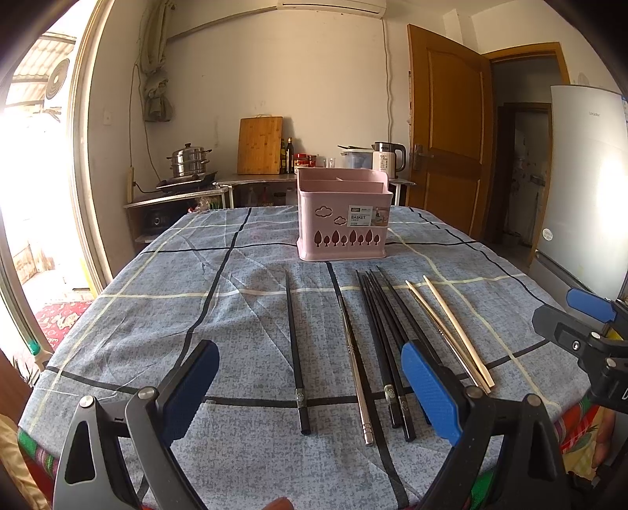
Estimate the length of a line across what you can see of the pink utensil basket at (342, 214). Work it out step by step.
Actual size ≈ 14.5 cm
Edges: (298, 214), (389, 214)
Apparent size = 389 − 298 = 91 px
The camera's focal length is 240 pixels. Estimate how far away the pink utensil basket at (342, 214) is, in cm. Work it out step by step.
Distance from the camera = focal length × actual size ÷ apparent size = 240 × 14.5 ÷ 91 = 38.2 cm
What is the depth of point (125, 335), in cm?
21.6
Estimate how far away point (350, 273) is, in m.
0.346
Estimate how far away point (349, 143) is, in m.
1.615
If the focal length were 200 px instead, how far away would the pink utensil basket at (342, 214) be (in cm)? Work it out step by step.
Distance from the camera = focal length × actual size ÷ apparent size = 200 × 14.5 ÷ 91 = 31.9 cm
